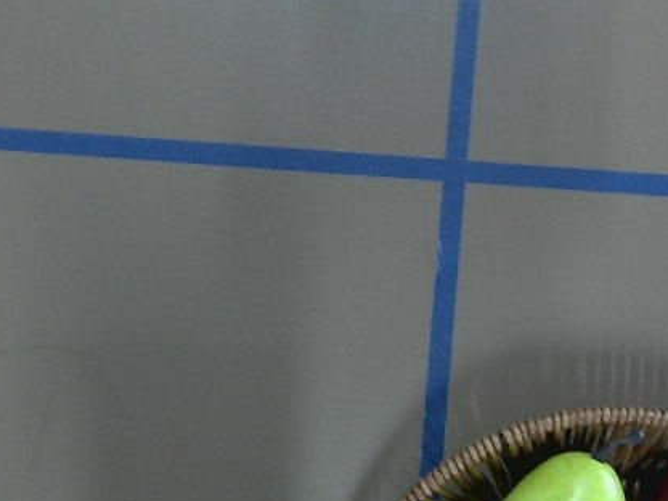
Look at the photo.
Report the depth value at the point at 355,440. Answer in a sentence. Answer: From the viewpoint of this photo, the point at 355,440 is 32.6 cm away.
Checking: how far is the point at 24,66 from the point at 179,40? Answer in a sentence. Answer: The vector from the point at 24,66 to the point at 179,40 has a length of 6.8 cm.
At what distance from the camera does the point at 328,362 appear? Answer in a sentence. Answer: From where the picture was taken, the point at 328,362 is about 32.8 cm away.
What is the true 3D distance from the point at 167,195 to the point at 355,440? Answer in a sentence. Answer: The point at 167,195 and the point at 355,440 sit about 13.6 cm from each other.
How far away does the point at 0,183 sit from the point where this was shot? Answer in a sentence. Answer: The depth at the point at 0,183 is 33.7 cm.
